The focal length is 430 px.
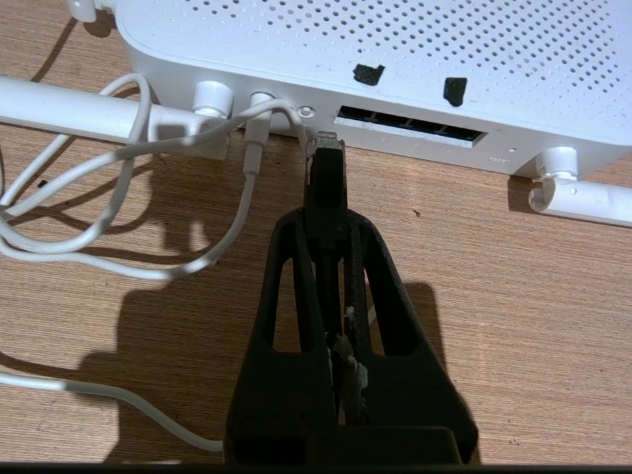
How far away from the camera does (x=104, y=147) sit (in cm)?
15.7

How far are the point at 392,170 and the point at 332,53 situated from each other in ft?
0.183

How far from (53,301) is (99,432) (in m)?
0.046

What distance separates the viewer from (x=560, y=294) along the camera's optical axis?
0.178 meters

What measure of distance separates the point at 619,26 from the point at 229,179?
16.2 centimetres

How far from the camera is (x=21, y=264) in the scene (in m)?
0.139

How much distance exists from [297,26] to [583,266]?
0.150m

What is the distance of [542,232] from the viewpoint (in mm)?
186

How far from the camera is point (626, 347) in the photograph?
0.176 meters

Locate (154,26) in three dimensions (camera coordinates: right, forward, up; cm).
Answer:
(-5.3, 13.6, 6.9)

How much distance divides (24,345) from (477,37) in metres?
0.189

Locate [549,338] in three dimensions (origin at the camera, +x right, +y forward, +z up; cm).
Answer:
(9.1, 17.1, -4.0)

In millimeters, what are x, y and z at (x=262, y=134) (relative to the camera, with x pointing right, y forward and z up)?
(-18, 143, 34)

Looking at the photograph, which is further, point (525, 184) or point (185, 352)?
point (525, 184)

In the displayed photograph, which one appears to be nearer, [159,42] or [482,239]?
[159,42]

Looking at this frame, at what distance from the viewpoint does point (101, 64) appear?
0.167 meters

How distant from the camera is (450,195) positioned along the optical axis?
0.182 m

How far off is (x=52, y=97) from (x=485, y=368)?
0.178 metres

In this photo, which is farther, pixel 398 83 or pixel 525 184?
pixel 525 184

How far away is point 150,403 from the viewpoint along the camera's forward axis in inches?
5.25

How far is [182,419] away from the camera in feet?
0.438
